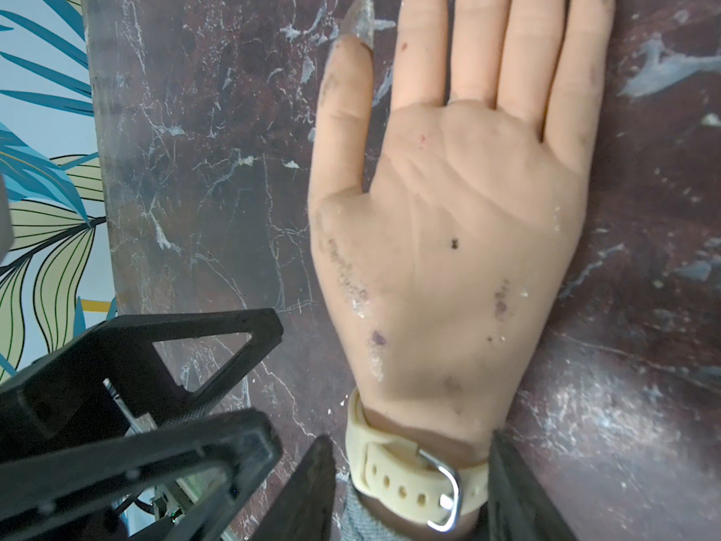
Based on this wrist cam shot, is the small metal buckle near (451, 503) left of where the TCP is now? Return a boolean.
False
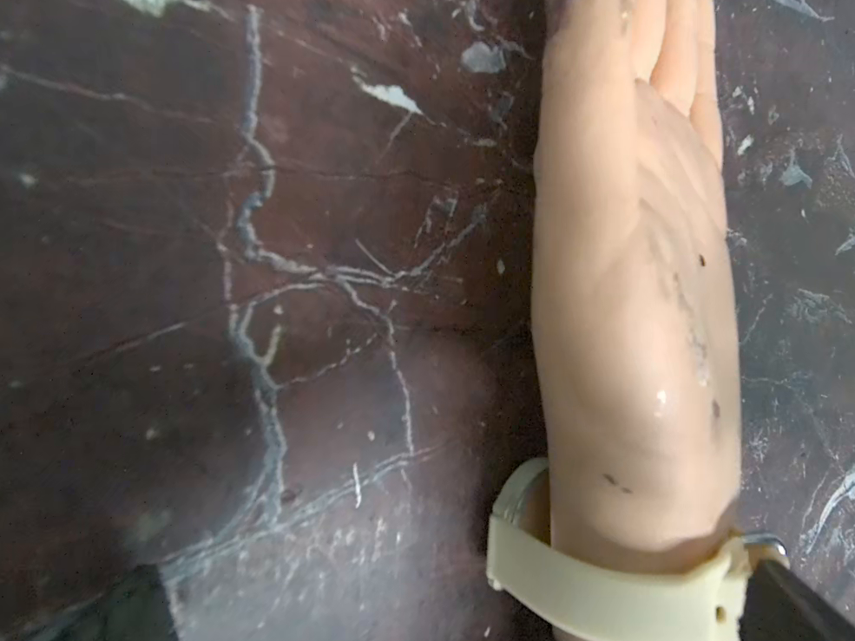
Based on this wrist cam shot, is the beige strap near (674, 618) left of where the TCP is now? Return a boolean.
False
